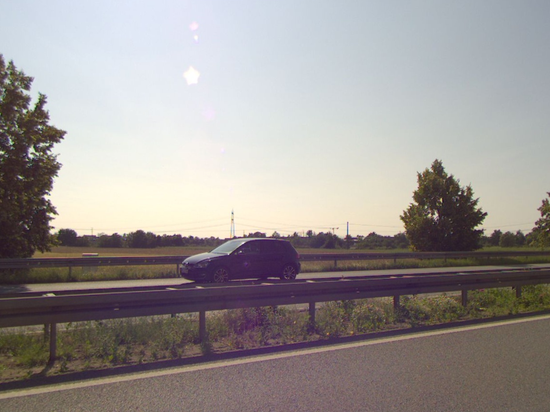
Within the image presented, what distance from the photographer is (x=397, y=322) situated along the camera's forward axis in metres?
7.85

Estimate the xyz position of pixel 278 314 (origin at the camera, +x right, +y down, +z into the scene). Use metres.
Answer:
(0.06, 1.80, 8.08)

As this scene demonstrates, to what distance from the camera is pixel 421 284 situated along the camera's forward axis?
344 inches

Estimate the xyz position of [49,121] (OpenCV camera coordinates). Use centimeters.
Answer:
(-897, -321, 1825)

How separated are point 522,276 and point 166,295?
8.27m

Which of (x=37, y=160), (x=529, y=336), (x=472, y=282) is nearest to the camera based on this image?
(x=529, y=336)

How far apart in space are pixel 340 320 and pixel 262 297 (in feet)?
6.10

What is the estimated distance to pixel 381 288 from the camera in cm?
818

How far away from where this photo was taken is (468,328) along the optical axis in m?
7.28

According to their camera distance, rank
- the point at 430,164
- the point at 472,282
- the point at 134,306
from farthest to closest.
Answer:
1. the point at 430,164
2. the point at 472,282
3. the point at 134,306

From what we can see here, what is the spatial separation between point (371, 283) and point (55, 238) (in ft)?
52.0

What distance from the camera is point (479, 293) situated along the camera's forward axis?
36.6 feet

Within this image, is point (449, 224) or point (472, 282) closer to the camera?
point (472, 282)

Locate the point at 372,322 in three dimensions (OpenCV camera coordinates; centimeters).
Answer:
(161, 186, 791)

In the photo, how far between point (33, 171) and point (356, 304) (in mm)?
13055

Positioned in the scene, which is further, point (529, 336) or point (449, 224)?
point (449, 224)

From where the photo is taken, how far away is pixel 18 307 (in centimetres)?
495

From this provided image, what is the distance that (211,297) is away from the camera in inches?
248

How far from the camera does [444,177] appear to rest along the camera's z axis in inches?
1354

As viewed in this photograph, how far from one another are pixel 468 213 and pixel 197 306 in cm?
2947

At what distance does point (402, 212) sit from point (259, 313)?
1187 inches

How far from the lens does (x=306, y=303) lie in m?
8.78
